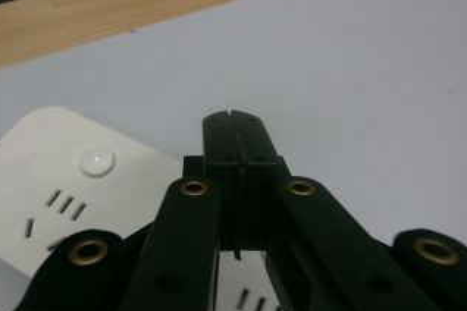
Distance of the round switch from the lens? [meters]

The camera is separated from the round switch by 0.137 meters.

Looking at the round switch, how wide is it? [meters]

The round switch has a width of 0.015 meters.

